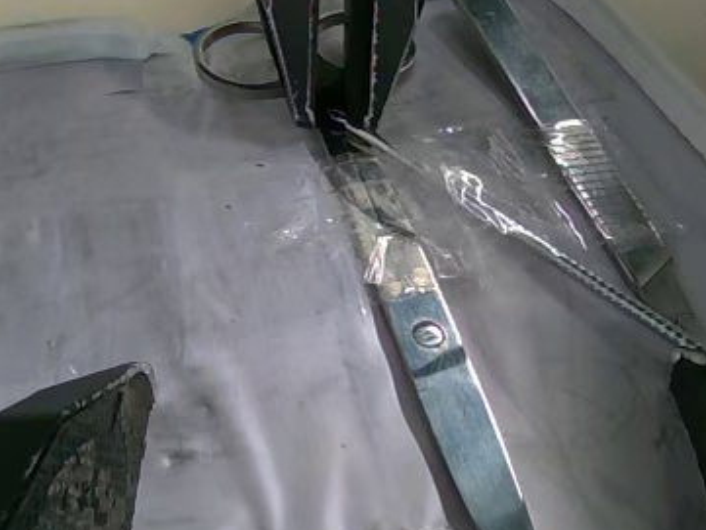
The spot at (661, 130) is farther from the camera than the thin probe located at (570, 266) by 2.5 centimeters.
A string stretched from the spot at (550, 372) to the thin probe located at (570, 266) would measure 2.0 centimeters.
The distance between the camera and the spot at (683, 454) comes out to 10.0 centimeters.
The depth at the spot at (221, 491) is 9.8 centimeters.
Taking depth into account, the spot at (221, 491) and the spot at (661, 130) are 10.4 centimeters apart.
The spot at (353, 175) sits 13.6 centimeters from the camera.
